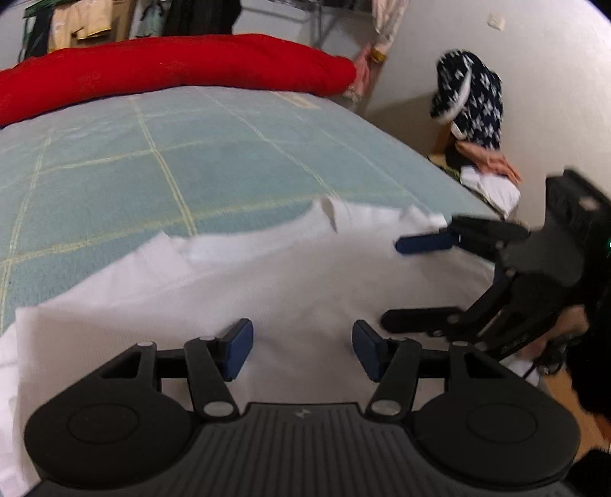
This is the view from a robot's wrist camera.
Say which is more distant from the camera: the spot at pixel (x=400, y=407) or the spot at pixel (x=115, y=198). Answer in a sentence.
The spot at pixel (x=115, y=198) is further away.

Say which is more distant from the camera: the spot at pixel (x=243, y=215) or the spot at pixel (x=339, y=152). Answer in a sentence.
The spot at pixel (x=339, y=152) is further away.

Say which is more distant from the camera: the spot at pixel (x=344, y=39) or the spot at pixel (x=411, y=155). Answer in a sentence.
The spot at pixel (x=344, y=39) is further away.

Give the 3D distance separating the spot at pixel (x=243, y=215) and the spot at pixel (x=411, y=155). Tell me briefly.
Roughly 50 cm in a straight line.

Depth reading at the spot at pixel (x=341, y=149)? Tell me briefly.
45 cm.

